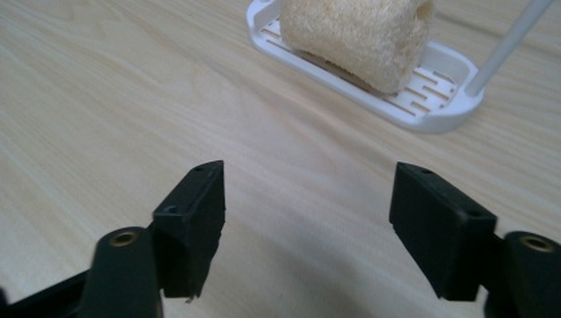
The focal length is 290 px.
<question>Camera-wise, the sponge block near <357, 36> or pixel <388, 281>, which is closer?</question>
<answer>pixel <388, 281></answer>
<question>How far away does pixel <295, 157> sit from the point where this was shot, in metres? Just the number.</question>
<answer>0.162</answer>
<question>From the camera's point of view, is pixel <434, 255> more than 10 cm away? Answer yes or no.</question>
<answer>no</answer>
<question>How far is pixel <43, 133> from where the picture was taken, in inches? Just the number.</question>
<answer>6.8</answer>
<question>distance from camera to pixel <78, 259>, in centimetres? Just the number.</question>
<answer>13.4</answer>
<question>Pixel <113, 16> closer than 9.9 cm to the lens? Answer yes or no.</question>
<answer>no</answer>
